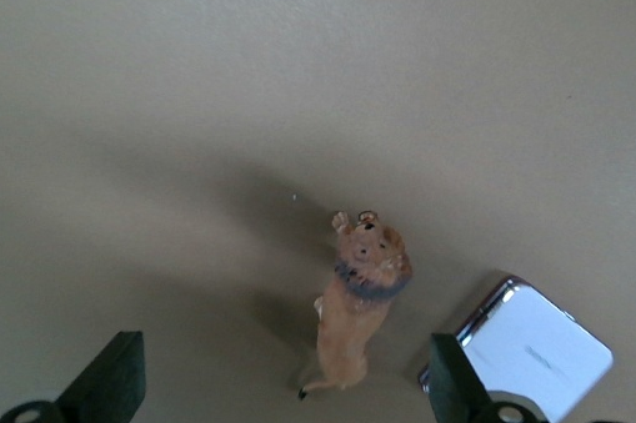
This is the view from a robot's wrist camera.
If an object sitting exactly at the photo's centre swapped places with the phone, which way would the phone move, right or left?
left
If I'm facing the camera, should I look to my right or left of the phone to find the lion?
right
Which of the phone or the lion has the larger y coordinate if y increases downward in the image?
the phone
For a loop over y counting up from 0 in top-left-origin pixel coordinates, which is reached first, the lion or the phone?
the lion
